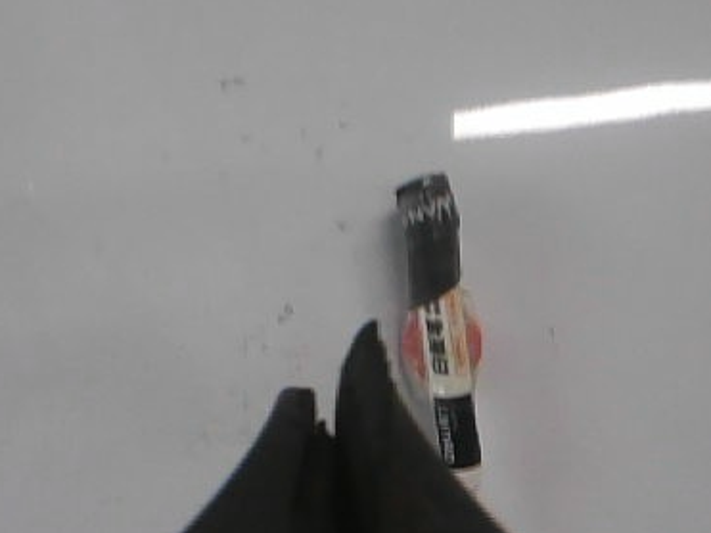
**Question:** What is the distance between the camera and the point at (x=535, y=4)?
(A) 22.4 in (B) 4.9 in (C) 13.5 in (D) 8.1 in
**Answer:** C

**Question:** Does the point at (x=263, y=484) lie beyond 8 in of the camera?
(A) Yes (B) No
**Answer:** B

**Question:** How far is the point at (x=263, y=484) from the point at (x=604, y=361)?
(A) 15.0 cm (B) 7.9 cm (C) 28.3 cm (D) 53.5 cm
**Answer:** C

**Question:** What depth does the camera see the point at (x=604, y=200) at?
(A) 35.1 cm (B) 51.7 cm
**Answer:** A

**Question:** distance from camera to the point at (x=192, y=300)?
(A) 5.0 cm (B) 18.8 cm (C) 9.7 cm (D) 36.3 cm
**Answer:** D

